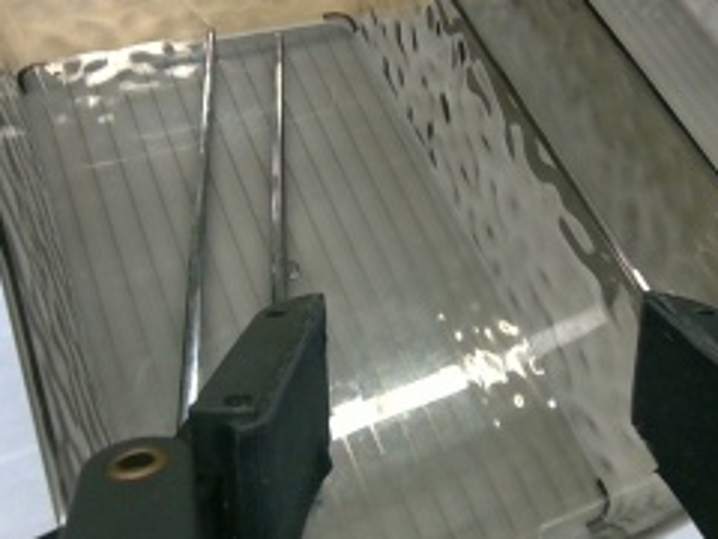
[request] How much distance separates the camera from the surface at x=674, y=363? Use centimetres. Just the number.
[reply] 8.6
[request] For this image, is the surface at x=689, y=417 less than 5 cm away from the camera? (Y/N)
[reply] N
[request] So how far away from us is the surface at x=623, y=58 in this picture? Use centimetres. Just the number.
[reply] 22.3
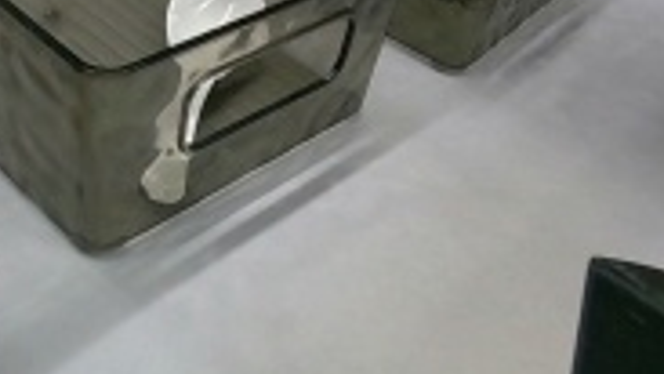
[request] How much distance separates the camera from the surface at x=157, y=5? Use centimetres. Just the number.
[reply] 37.7
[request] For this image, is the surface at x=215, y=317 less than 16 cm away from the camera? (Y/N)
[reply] N
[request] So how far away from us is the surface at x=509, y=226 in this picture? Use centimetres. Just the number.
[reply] 32.0
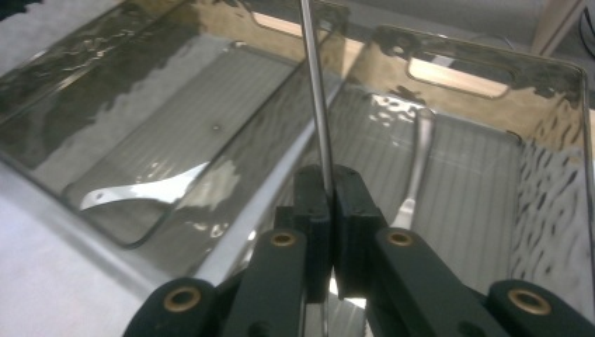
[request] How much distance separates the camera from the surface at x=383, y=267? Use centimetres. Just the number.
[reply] 6.4
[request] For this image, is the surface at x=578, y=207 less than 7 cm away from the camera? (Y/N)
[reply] N
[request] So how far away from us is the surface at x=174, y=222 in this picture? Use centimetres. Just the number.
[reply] 17.4
